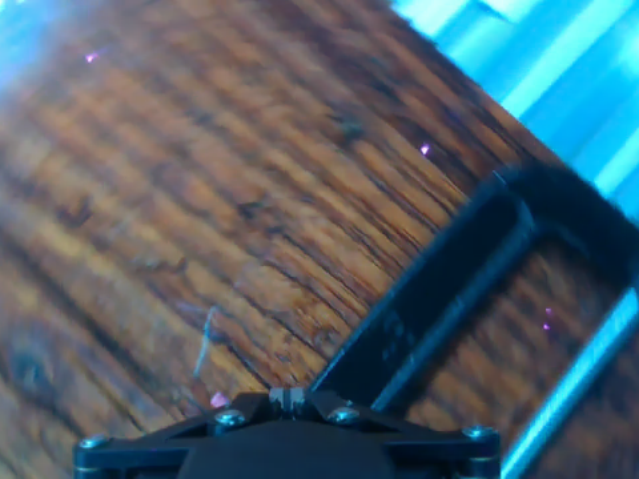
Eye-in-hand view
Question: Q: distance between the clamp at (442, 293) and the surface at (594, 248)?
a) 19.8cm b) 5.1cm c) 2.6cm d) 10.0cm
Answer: d

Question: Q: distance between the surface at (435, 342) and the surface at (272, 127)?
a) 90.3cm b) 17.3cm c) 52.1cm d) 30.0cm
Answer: b

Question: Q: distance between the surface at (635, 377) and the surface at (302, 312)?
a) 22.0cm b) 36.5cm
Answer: a

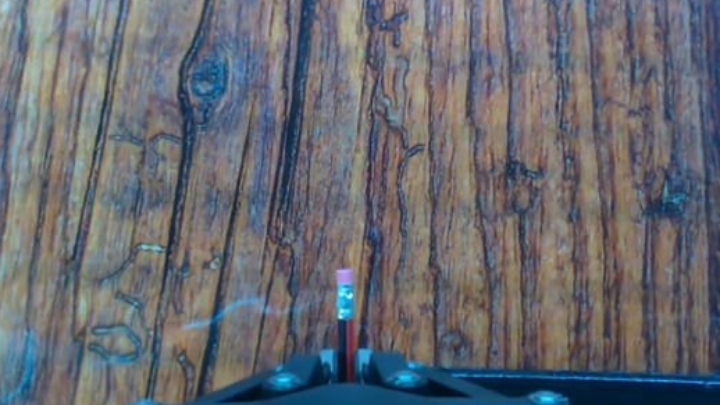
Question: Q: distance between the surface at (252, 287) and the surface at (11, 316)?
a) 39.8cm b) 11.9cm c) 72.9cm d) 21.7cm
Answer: b

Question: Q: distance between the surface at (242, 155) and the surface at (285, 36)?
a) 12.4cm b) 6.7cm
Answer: b

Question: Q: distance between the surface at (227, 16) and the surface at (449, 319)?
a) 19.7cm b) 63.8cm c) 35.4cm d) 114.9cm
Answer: a

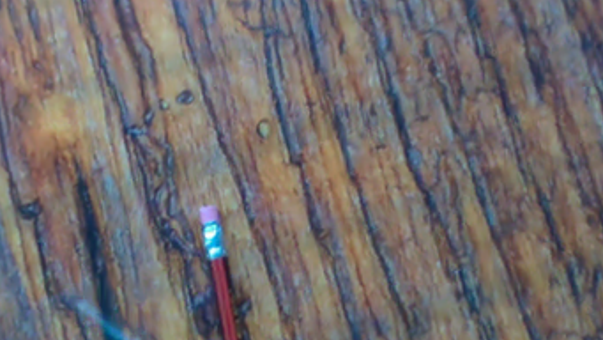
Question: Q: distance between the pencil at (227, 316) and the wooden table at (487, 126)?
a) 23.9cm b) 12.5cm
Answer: b

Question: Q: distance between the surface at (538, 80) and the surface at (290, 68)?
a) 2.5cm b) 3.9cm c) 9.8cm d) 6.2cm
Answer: c

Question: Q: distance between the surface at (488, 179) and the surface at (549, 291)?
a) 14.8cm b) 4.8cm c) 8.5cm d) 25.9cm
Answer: b

